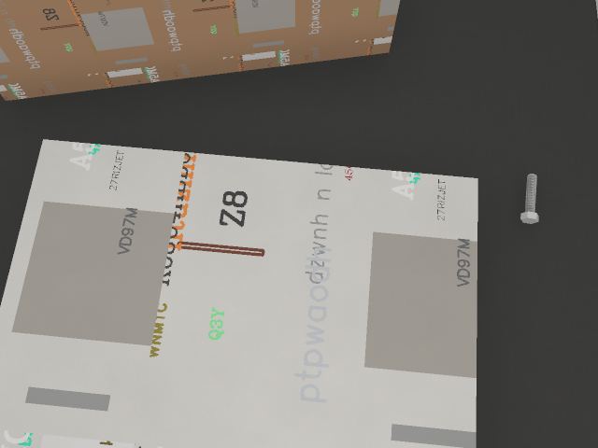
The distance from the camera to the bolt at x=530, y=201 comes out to 13.7 inches.
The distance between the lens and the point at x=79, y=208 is 13.1 inches.
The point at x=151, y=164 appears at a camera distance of 13.4 inches.
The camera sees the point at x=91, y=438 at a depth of 11.6 inches.
